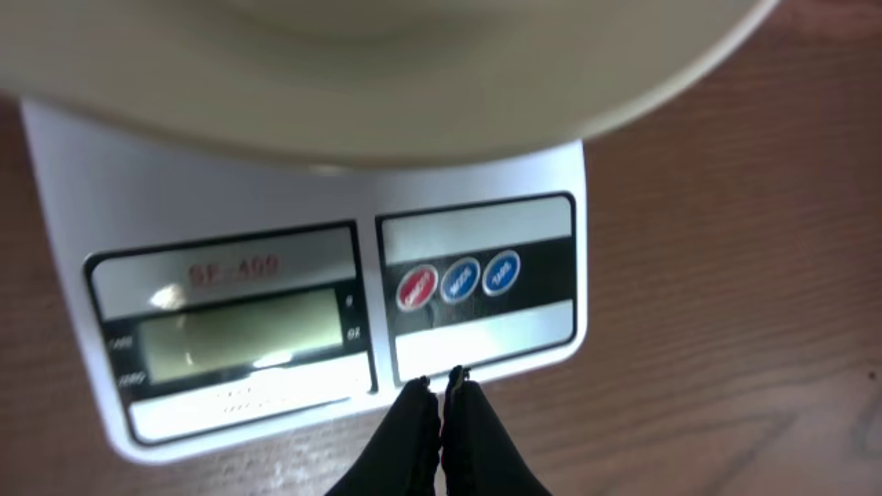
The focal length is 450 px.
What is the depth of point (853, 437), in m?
0.244
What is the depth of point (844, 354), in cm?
23.7
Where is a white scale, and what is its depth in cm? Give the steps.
Pixel: (280, 288)
Edges: (61, 282), (587, 282)
Size in pixels = 587 - 61 = 526 px
True size: about 15.4 cm
Distance from the camera = focal length * true size / size in pixels = 450 * 15.4 / 526 = 13.2 cm
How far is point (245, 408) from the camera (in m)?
0.129
